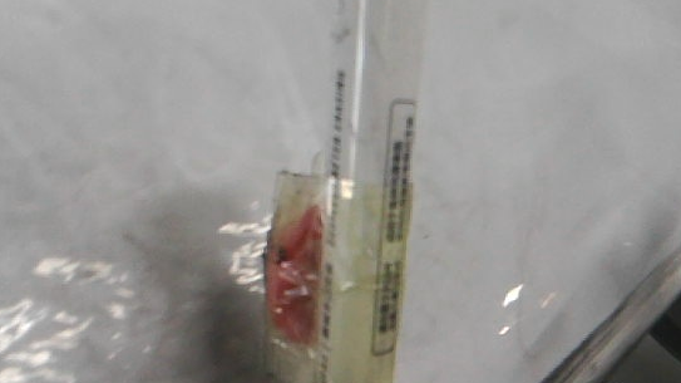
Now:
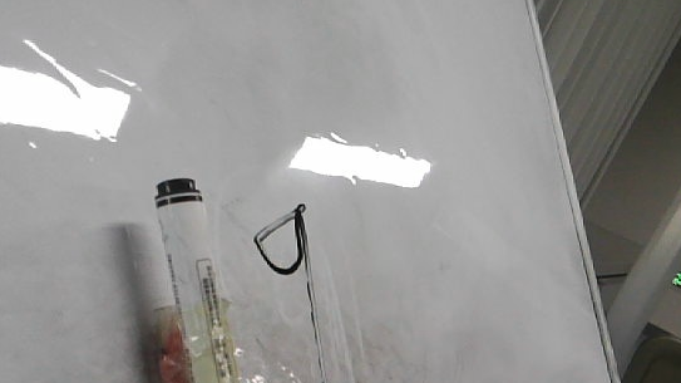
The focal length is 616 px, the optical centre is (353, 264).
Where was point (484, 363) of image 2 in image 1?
[579, 170]
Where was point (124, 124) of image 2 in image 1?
out of view
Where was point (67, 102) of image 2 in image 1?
out of view
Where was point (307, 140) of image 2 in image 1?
out of view
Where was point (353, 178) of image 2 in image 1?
out of view
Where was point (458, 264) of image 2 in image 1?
[528, 12]
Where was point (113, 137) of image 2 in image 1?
out of view
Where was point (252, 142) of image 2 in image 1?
out of view
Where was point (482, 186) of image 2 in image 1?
out of view
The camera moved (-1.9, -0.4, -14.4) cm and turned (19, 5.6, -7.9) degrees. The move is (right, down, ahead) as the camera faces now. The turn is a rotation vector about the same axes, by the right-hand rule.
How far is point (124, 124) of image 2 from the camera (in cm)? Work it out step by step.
Match in image 1: out of view, so can't triangulate
Estimated depth ≈ 22.9 cm
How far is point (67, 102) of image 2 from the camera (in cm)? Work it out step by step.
Match in image 1: out of view, so can't triangulate
Estimated depth ≈ 21.3 cm
